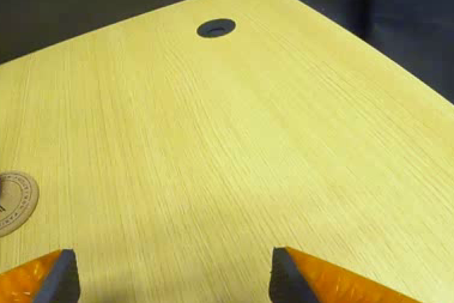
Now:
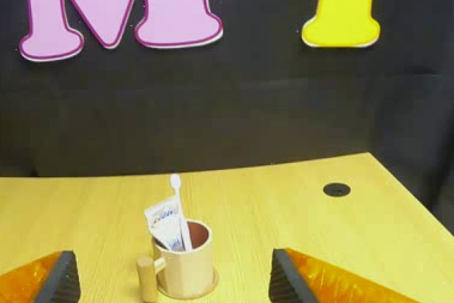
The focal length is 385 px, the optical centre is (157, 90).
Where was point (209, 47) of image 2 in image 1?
out of view
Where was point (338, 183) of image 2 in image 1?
[217, 20]
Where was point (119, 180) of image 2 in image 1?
out of view
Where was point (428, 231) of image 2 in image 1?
[364, 64]
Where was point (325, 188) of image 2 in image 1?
[199, 29]
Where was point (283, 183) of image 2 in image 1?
[142, 36]
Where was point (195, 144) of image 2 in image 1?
[13, 16]
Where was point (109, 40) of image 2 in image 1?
out of view
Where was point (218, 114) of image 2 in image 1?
out of view
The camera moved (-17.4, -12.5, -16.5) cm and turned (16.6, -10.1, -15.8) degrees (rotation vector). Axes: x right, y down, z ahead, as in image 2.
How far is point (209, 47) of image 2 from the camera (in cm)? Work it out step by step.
Match in image 1: out of view, so can't triangulate
Depth ≈ 66.5 cm
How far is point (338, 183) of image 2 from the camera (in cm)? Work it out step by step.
Match in image 1: (217, 20)
Lens distortion: too large to triangulate
Depth ≈ 66.8 cm
